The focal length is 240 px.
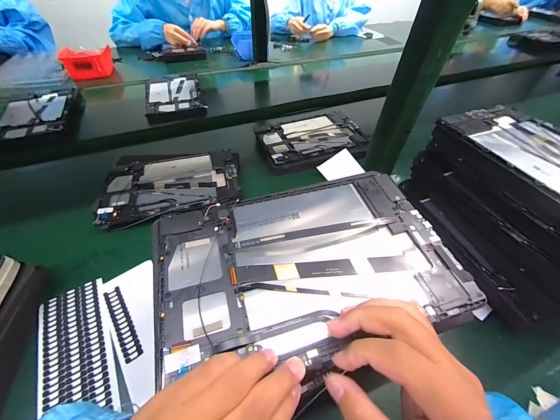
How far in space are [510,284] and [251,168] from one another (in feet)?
1.502

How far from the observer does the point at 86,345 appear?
0.291m

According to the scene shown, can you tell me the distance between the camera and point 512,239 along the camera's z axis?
0.285 metres

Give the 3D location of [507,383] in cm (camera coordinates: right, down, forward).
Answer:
(26.0, 19.8, 27.9)

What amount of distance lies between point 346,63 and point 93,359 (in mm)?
1683

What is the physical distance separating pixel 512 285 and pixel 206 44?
1326 mm

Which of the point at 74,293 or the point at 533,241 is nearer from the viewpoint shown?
the point at 533,241

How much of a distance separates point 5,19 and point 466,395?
153.6 cm

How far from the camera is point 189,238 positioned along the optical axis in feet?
0.704

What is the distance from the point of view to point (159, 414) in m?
0.117

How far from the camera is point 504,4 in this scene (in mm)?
1278

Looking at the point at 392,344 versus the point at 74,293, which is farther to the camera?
the point at 74,293

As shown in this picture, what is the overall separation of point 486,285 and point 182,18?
4.448 feet

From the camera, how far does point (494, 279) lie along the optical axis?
0.997 ft

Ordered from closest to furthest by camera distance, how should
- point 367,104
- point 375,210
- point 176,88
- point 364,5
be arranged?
point 375,210 → point 367,104 → point 176,88 → point 364,5

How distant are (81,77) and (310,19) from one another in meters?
1.086

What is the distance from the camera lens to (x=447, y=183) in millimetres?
346

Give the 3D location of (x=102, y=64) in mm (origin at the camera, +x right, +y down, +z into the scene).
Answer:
(-569, -465, 782)

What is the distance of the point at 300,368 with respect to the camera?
14.8cm

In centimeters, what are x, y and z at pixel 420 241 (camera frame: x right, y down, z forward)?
(12.6, 2.9, 21.9)

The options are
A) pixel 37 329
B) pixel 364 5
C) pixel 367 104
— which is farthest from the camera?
pixel 364 5

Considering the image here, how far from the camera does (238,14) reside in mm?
1058

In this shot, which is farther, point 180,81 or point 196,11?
point 196,11
